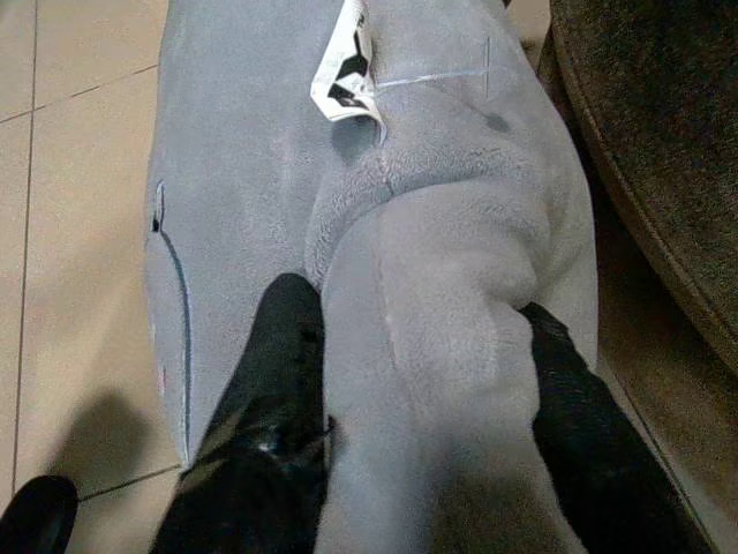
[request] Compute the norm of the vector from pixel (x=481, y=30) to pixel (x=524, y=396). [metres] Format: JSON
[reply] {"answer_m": 0.097}
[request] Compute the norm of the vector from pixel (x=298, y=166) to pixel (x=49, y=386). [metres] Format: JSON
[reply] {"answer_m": 0.597}
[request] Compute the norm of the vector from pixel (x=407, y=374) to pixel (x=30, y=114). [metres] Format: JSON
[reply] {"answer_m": 0.890}
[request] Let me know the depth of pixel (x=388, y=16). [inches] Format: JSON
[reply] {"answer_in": 4.3}
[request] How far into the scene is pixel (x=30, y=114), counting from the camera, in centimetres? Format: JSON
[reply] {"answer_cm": 72.1}
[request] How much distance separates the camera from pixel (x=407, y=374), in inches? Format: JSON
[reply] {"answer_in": 2.4}
